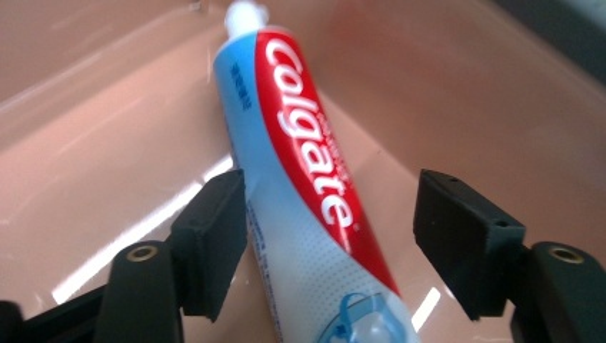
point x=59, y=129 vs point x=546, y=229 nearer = Point x=546, y=229.
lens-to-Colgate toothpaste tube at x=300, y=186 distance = 0.102 m.
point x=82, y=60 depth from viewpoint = 0.143 m.
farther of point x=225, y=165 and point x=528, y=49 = Point x=225, y=165.
